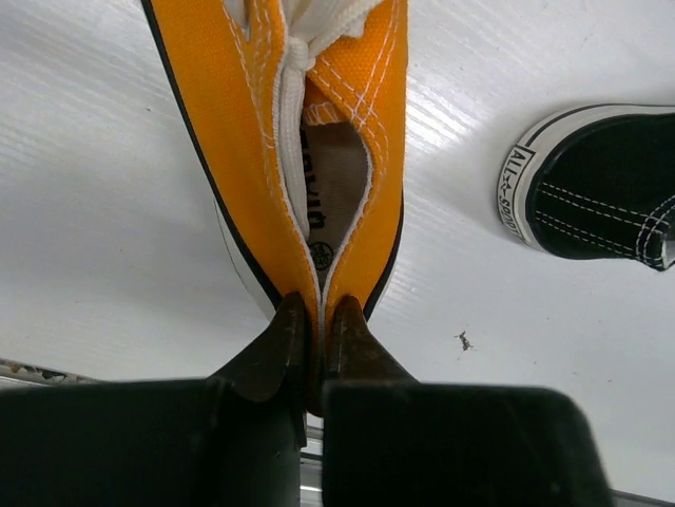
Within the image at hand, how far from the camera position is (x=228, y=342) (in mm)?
181

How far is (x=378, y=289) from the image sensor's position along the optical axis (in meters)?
0.145

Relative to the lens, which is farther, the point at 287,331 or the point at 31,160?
the point at 31,160

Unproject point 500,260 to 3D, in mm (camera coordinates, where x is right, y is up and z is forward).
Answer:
(78, 0, 200)

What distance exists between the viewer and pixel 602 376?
9.88 inches

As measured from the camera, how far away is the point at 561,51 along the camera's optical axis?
6.63 inches

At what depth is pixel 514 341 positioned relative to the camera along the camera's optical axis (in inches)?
8.75

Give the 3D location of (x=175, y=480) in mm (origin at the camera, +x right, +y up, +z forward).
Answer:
(-13, -17, 32)

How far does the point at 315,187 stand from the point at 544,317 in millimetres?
161

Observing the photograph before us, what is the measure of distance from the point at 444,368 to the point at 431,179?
10.1cm

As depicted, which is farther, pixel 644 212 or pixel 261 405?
pixel 644 212

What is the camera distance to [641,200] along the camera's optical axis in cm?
12.6

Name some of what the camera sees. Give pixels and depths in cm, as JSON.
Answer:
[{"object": "orange sneaker", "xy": [228, 127], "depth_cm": 10.6}, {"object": "black sneaker", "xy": [601, 202], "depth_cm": 13.5}]

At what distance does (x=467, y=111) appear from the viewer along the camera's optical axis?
16.8 cm

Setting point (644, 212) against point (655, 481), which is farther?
point (655, 481)

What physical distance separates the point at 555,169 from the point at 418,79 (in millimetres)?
62

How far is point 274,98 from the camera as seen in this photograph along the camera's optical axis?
9.2 cm

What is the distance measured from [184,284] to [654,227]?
0.534ft
